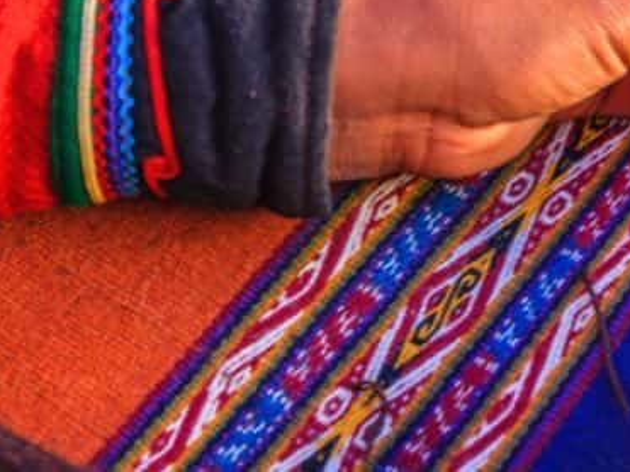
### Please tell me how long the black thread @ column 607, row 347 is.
5.0 centimetres

